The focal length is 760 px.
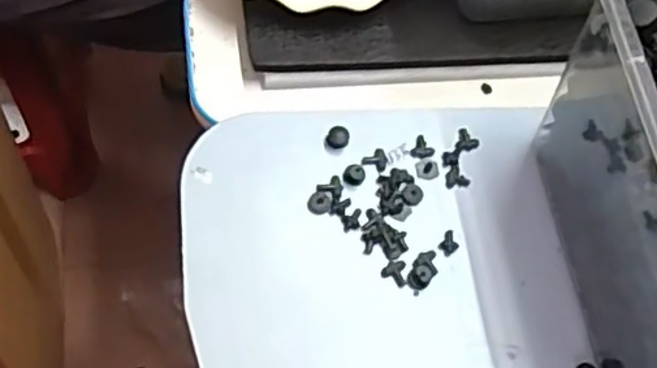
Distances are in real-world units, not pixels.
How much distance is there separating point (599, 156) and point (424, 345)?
6.37 inches

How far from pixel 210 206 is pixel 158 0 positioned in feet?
1.386

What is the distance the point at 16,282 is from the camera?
0.813 meters

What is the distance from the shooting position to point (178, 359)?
1.001 metres

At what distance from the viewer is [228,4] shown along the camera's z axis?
1.889ft

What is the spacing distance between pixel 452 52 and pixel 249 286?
261 mm

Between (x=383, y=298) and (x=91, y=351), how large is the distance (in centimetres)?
77.9

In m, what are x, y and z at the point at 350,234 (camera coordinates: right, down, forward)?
(0.013, 0.029, 0.430)

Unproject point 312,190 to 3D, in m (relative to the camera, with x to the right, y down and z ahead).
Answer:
(-0.009, 0.004, 0.441)

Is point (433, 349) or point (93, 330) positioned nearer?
point (433, 349)

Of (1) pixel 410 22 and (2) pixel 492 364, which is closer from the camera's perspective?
(2) pixel 492 364

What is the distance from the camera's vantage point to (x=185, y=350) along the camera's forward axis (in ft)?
3.256

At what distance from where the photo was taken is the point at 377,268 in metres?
0.425

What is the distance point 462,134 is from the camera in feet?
1.528

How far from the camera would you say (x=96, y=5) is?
2.555 feet

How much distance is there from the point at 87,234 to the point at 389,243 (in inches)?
33.58

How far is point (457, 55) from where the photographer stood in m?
0.574

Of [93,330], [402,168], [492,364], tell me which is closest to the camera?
[492,364]

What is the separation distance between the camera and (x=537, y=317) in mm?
422

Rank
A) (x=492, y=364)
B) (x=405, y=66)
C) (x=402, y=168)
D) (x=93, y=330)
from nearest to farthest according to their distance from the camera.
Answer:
(x=492, y=364) < (x=402, y=168) < (x=405, y=66) < (x=93, y=330)

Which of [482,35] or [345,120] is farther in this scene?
[482,35]

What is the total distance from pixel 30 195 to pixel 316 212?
2.557 ft

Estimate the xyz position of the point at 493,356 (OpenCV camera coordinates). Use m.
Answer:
(0.090, 0.095, 0.411)
